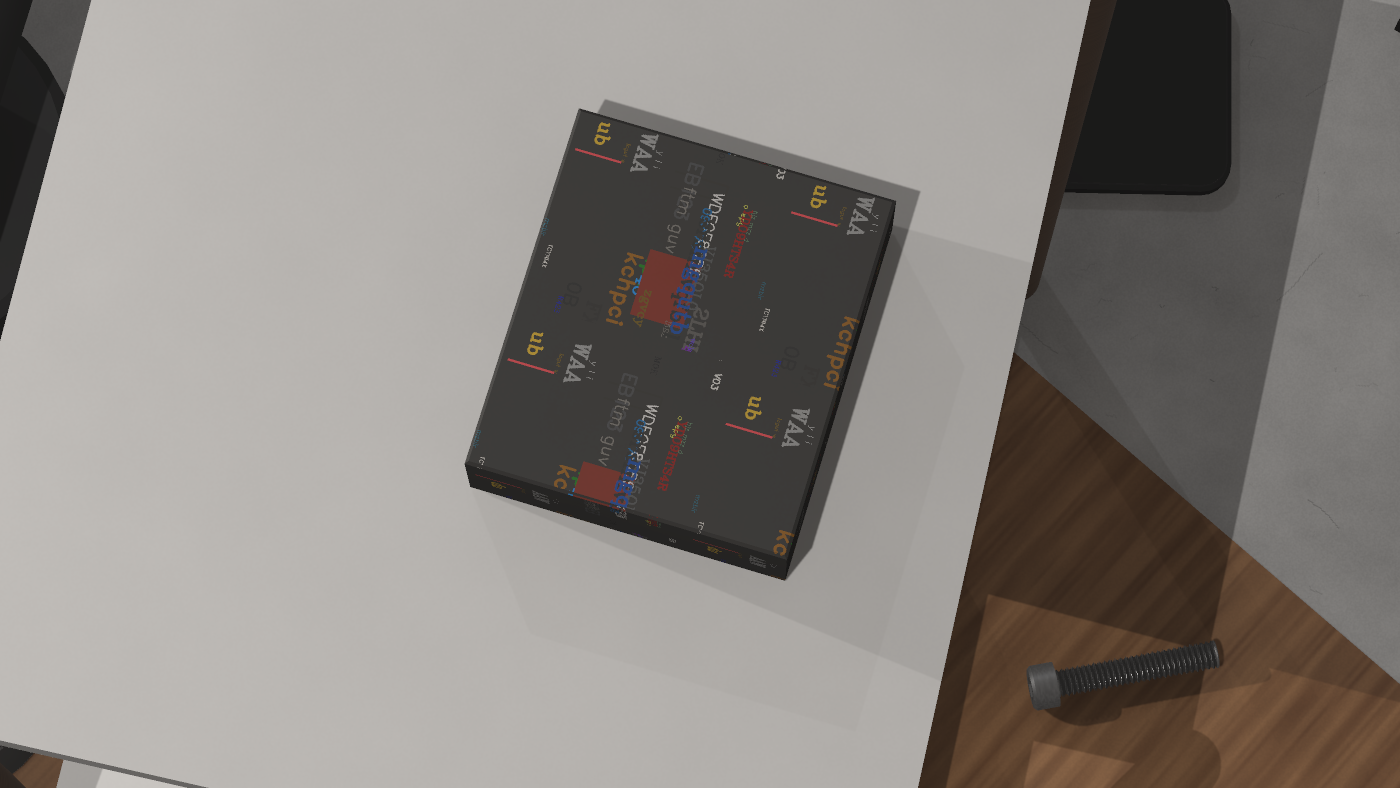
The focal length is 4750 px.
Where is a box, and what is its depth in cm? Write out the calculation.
Position in the image: (680, 344)
Endpoints: (622, 531), (737, 154)
Span in pixels = sqrt((737 - 622)**2 + (531 - 154)**2) = 394 px
Physical span ~ 9.4 cm
Depth = focal length * physical span / span in pixels = 4750 * 9.4 / 394 = 113.3 cm
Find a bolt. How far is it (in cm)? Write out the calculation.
Position in the image: (1115, 672)
Endpoints: (1029, 688), (1217, 653)
Span in pixels = sqrt((1217 - 1029)**2 + (688 - 653)**2) = 191 px
Physical span ~ 6.6 cm
Depth = focal length * physical span / span in pixels = 4750 * 6.6 / 191 = 164.1 cm
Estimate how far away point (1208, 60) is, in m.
1.67
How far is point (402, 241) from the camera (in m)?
1.15
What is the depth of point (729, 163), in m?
1.13
